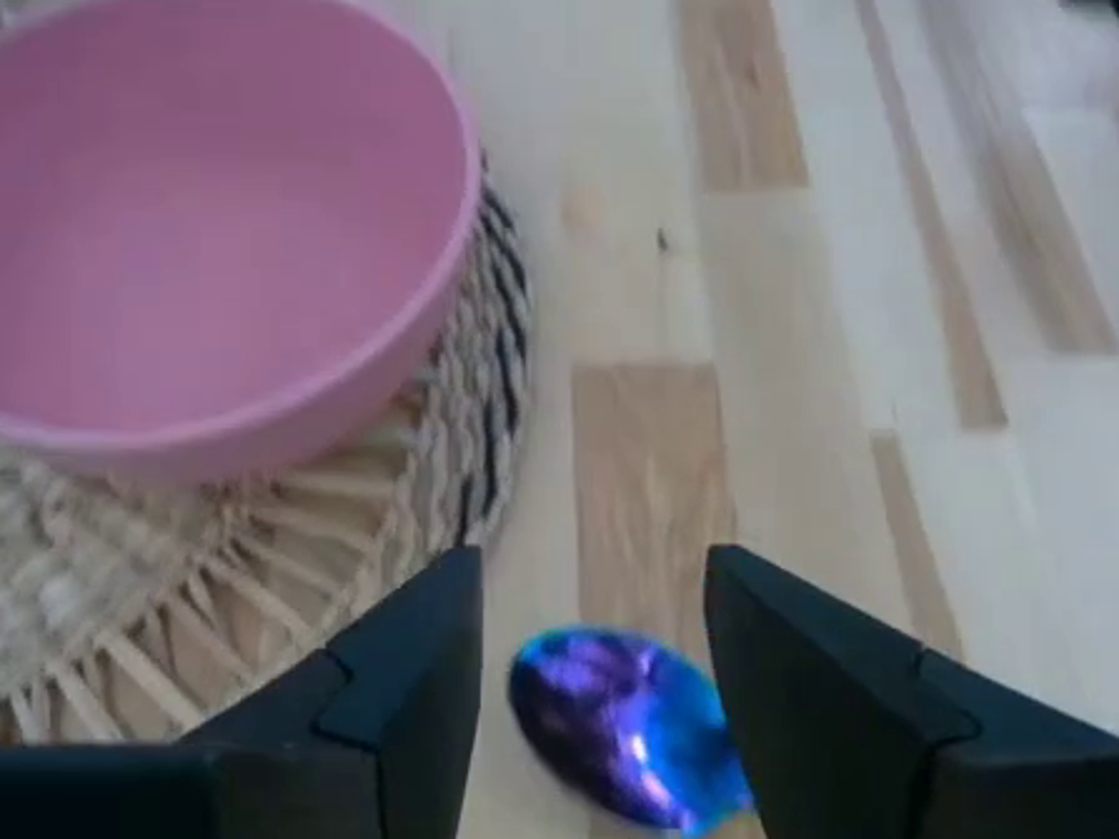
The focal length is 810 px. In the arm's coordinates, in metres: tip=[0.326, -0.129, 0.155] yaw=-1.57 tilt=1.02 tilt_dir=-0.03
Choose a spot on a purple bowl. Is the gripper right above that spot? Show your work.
Purple bowl: pixel (629, 727)
Spot straight below the gripper: (559, 790)
Gap right in the picture ≈ 0.016 m
Gap up in the picture ≈ 0.012 m
Picture right, in the arm's axes = (cos(yaw), sin(yaw)) = (cos(-1.57), sin(-1.57)) = (0.001, -1.000)
Picture up, in the arm's axes = (-sin(yaw), cos(yaw)) = (1.000, 0.001)
Move = gap right × picture right + gap up × picture up = 0.016 × (0.001, -1.000) + 0.012 × (1.000, 0.001) = (0.012, -0.016) m
Goal = tip + move = (0.326, -0.129) + (0.012, -0.016) = (0.338, -0.145) m
Distance to move = √(0.012² + (-0.016)²) = 0.02000 m
Lined up (within 0.02 m)? 0.02000 ≥ 0.02, so no
